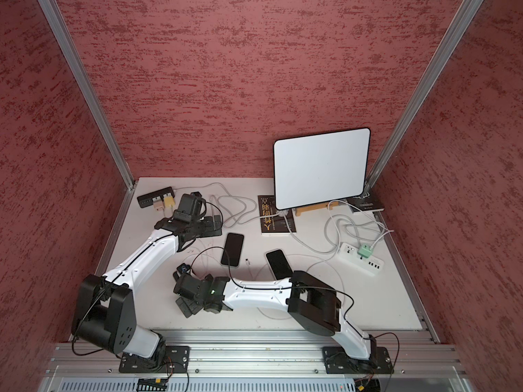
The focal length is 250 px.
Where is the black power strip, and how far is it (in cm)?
(146, 200), 111.5 cm
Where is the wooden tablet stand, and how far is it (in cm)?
(298, 211), 108.7 cm
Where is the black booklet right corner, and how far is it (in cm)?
(367, 202), 114.2 cm
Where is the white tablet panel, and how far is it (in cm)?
(321, 168), 102.8 cm
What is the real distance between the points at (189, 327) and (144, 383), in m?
0.188
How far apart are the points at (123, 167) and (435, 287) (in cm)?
133.7
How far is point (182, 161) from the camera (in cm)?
117.9
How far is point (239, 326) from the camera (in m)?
0.819
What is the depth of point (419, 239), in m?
0.931
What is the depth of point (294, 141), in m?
0.936
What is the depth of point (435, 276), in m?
0.851
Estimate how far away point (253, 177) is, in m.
1.247
